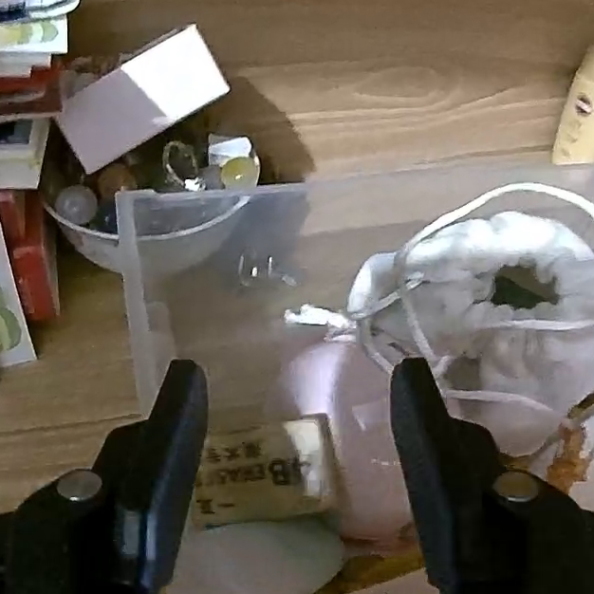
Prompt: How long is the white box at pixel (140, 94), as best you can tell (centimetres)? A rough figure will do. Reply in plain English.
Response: My estimate is 7 cm.

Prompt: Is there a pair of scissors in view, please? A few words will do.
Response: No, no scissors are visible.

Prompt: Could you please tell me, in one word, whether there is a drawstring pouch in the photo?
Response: Yes

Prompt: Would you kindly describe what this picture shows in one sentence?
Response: A gripper with two black fingers is above a translucent plastic bin holding a pale drawstring pouch, an eraser and other items, on a wood-grain surface with a bowl of small objects nearby.

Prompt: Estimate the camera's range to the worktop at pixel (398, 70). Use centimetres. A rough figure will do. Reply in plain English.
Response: 36 cm, roughly.

